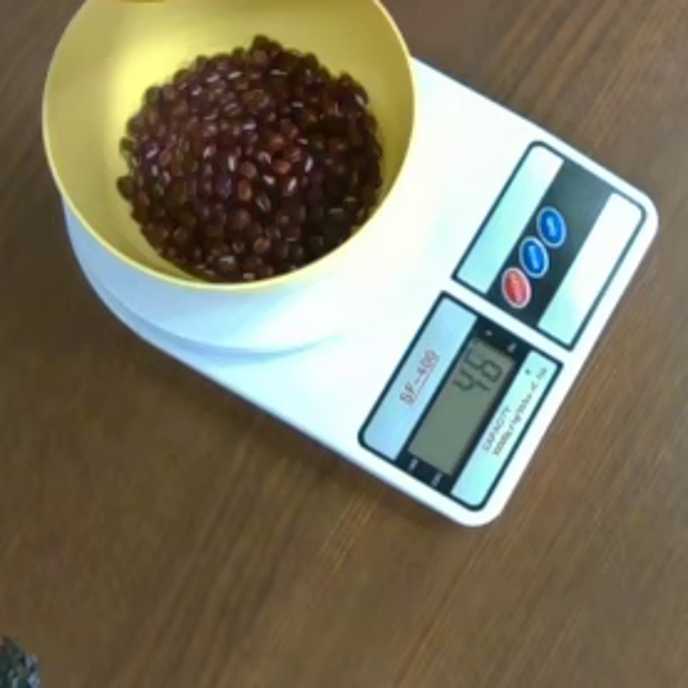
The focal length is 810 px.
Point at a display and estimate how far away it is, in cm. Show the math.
Pixel: (440, 440)
Endpoints: (429, 462), (495, 348)
Span in pixels = √((495 - 429)² + (462 - 348)²) = 132 px
Physical span ≈ 5.1 cm
Distance = focal length × physical span / span in pixels = 810 × 5.1 / 132 = 31.3 cm
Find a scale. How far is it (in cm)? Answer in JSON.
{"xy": [413, 358], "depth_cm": 31.0}
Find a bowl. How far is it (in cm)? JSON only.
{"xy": [132, 40], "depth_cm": 27.9}
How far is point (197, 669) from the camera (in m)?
0.32
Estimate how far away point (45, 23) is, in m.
0.35
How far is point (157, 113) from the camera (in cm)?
29.4
